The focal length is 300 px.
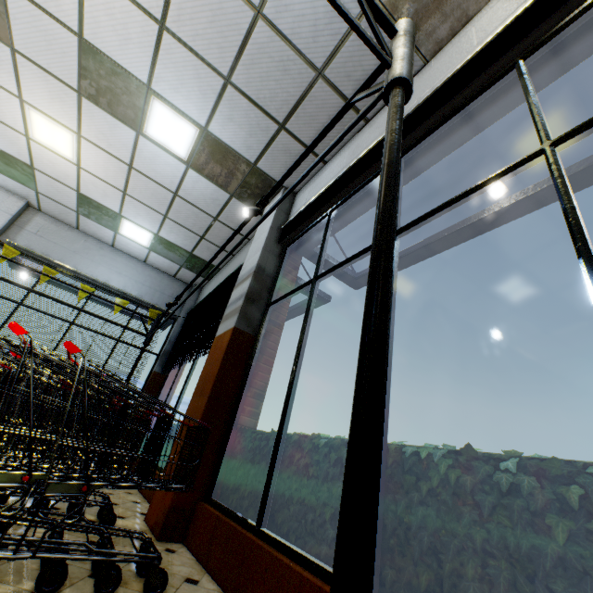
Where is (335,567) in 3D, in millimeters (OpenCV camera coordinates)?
(82, 564, 617)

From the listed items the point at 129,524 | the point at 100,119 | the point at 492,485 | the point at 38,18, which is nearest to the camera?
the point at 492,485

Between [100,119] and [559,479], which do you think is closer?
[559,479]

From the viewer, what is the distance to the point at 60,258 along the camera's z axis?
7543 mm

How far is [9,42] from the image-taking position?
416 centimetres

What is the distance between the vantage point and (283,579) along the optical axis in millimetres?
1704

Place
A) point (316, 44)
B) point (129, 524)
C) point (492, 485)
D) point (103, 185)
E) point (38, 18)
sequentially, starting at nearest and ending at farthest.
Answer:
point (492, 485), point (129, 524), point (316, 44), point (38, 18), point (103, 185)

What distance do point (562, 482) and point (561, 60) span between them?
290cm

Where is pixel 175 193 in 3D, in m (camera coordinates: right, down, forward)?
(-2.44, -2.08, 5.97)

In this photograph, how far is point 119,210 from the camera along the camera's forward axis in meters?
6.86

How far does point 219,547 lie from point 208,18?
210 inches

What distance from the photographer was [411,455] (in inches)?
64.7

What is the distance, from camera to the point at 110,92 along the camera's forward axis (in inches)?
175

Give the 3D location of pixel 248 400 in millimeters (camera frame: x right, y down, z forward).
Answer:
(-589, 1287, 3662)

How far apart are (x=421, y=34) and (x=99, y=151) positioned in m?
5.49

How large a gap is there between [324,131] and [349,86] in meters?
1.77

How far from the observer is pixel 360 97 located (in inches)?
83.3

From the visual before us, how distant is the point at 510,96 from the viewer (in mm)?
2494

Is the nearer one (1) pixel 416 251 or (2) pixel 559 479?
(2) pixel 559 479

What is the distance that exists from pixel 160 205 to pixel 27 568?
19.7ft

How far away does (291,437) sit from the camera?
255 cm

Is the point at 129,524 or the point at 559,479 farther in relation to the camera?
the point at 129,524

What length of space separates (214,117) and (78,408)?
4.30 m
